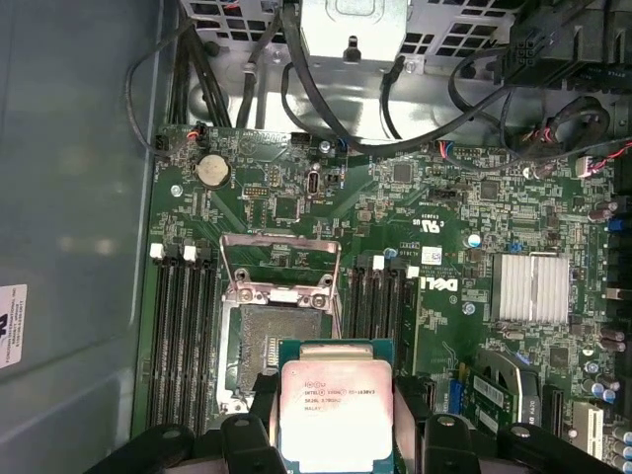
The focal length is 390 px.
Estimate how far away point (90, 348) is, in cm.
20.1
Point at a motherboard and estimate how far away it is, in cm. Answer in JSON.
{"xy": [470, 269], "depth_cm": 25.7}
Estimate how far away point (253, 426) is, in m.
0.102
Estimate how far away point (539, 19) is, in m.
0.177
